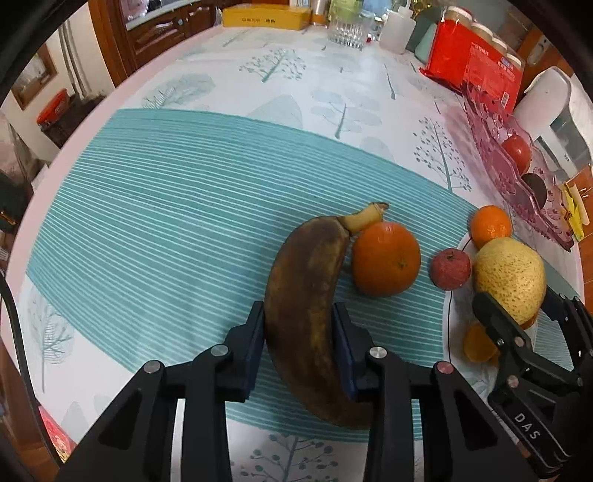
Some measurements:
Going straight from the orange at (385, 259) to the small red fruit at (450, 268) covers 6.0 centimeters.
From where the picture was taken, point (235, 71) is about 21.6 centimeters away.
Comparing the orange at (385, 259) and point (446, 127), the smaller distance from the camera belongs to the orange at (385, 259).
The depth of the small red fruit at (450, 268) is 13.2 centimeters.
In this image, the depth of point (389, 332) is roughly 13.7 centimeters.
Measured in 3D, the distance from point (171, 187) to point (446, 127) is 34.1 centimeters.
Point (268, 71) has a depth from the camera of 21.9 centimeters.
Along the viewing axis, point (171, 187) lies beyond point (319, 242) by 4.3 centimeters.
